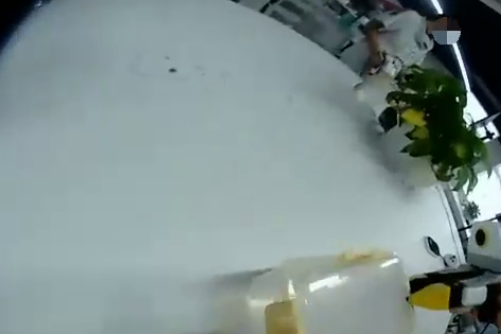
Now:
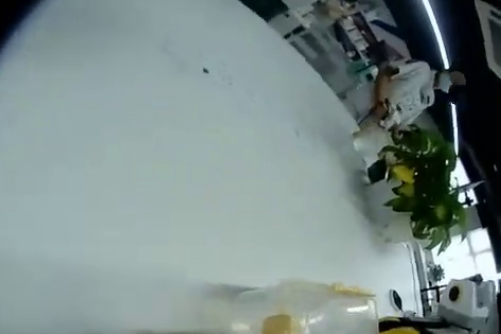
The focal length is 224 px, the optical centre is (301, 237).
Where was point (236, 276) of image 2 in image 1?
[245, 260]
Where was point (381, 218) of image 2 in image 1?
[402, 165]
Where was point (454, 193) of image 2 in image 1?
[472, 129]
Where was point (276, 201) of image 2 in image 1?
[278, 174]
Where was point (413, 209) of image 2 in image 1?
[431, 152]
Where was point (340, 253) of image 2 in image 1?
[361, 211]
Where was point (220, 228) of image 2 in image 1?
[220, 217]
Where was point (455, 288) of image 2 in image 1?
[481, 232]
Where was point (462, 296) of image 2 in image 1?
[489, 239]
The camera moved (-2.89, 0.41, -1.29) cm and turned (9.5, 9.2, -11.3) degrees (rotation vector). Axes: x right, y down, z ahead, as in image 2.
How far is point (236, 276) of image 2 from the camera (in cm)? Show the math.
Match in image 1: (245, 260)
Lens distortion: small
Without the rotation = (245, 260) rotated by (-9.5, -9.2, 11.3) degrees = (195, 284)
Parallax in x = 195 − 236 = -41 px
Pixels from centre = 195 − 301 = -106 px
Depth = (focal length × move right − pixels from centre × move ahead) / parallax = (224 × (-2.89) − (-106) × (-1.29)) / (-41) = (-647.36 − 136.74) / (-41) = -784.1 / (-41) = 19.1 cm
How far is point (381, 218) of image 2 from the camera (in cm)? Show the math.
Match in image 1: (402, 165)
Lens distortion: too large to triangulate
Estimated depth ≈ 62.5 cm
